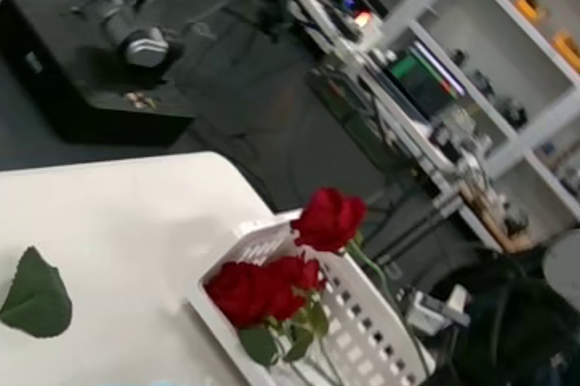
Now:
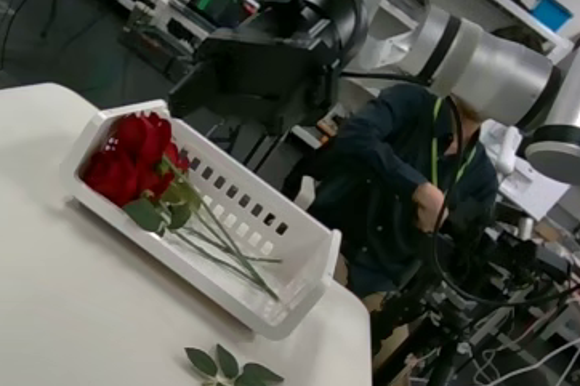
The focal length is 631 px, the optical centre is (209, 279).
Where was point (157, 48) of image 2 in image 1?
[341, 97]
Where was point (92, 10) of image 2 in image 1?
[288, 47]
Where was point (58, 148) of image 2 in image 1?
[196, 235]
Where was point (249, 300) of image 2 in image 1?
out of view
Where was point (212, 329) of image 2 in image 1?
out of view
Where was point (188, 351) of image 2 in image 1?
out of view
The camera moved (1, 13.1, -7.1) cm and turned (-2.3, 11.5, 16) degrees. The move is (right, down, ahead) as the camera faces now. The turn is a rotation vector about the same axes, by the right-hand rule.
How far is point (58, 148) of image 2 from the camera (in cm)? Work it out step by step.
Match in image 1: (196, 235)
Lens distortion: small
Without the rotation = (196, 235) rotated by (2.3, -11.5, -16) degrees = (53, 232)
Disparity in y = 232 - 148 = 84 px
Pixels from centre = 232 - 279 = -47 px
Depth = (focal length · move down - pixels from centre · move ahead) / disparity = (631 · 13.1 - (-47) · (-7.1)) / 84 = (8266.1 - 333.7) / 84 = 7932.4 / 84 = 94.4 cm
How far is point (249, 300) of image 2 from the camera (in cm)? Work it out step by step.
Match in image 1: out of view, so can't triangulate
Depth by eye ≈ 89.2 cm
